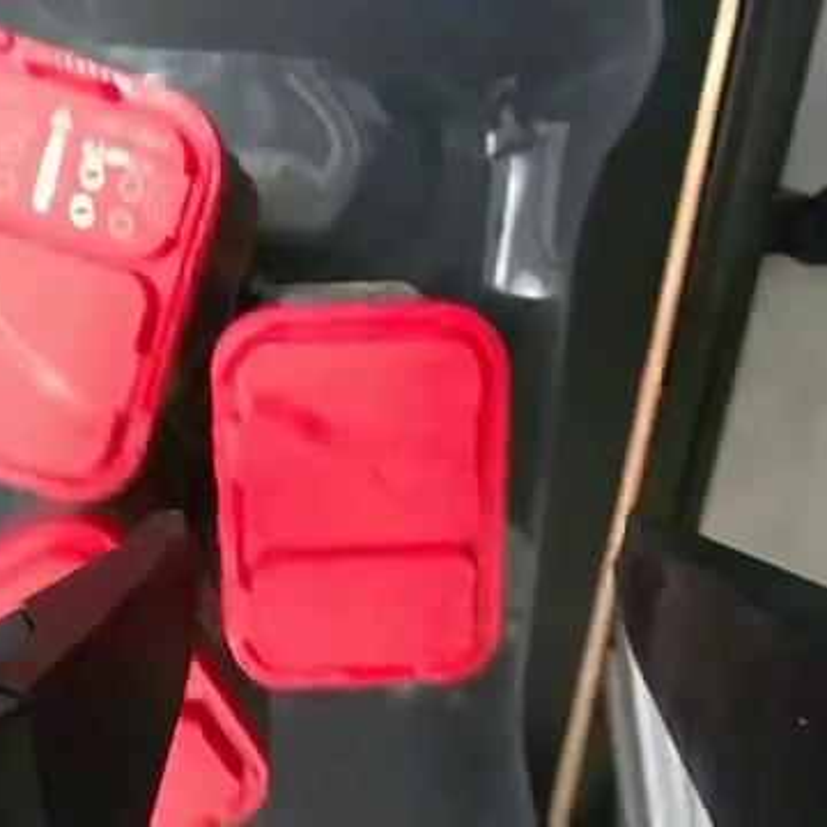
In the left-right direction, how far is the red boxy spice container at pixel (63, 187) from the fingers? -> 5.3 cm left.
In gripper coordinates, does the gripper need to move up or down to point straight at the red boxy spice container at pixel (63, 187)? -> Up.
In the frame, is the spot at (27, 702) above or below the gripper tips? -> Below.
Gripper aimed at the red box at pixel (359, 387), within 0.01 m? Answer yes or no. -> No.
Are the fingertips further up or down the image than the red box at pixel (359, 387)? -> Down.
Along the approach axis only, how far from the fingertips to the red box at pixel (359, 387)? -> ~1.8 cm.
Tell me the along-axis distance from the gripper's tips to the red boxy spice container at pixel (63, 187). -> ~2.5 cm.
